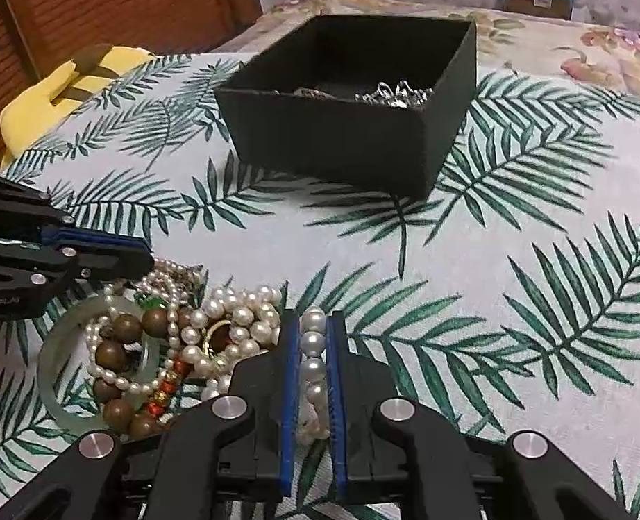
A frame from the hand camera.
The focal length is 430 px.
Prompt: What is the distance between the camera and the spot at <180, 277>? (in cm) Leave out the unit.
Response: 21.1

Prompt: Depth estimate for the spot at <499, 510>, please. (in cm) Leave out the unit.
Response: 6.5

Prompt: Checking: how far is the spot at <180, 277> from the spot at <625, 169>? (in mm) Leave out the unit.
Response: 263

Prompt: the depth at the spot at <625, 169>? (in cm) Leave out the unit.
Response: 20.6

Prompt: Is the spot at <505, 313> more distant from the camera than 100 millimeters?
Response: yes

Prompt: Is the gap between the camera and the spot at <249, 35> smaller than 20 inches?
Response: no

